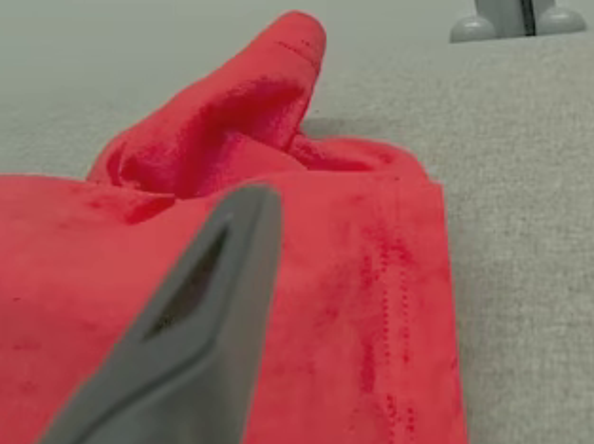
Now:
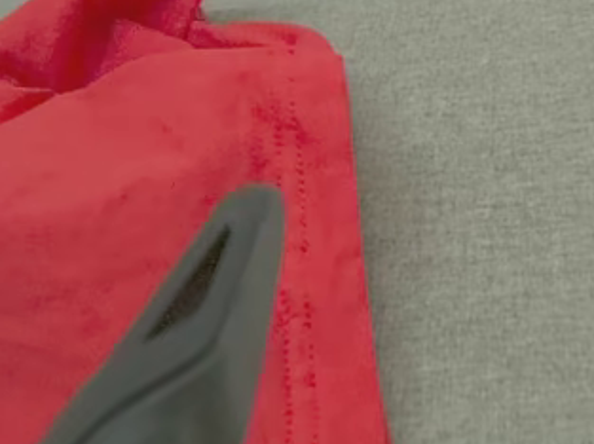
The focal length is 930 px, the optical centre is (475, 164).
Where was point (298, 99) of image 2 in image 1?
[403, 223]
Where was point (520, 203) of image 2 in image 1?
[593, 323]
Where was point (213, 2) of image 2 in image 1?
[309, 116]
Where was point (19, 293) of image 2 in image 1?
hidden
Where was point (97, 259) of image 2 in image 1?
hidden
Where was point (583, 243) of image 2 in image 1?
out of view
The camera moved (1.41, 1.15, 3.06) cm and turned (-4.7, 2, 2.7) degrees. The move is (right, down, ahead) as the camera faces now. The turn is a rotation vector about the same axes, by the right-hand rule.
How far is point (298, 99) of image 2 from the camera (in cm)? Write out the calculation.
In image 1: (403, 223)
Lens distortion: small
With the camera's turn undone = (403, 223) rotated by (4.7, -2, -2.7) degrees = (371, 151)
Disparity in x = 371 − 298 = 73 px
Pixels from centre = 371 − 475 = -104 px
Depth = (focal length × move right − pixels from centre × move ahead) ÷ disparity = (930 × 1.41 − (-104) × 3.06) ÷ 73 = (1311.3 − (-318.24)) ÷ 73 = 1629.54 ÷ 73 = 22.3 cm
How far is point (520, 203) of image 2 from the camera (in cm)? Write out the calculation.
In image 1: (593, 323)
Lens distortion: small
With the camera's turn undone = (593, 323) rotated by (4.7, -2, -2.7) degrees = (565, 240)
Disparity in x = 565 − 520 = 45 px
Pixels from centre = 565 − 475 = 90 px
Depth = (focal length × move right − pixels from centre × move ahead) ÷ disparity = (930 × 1.41 − 90 × 3.06) ÷ 45 = (1311.3 − 275.4) ÷ 45 = 1035.9 ÷ 45 = 23.0 cm
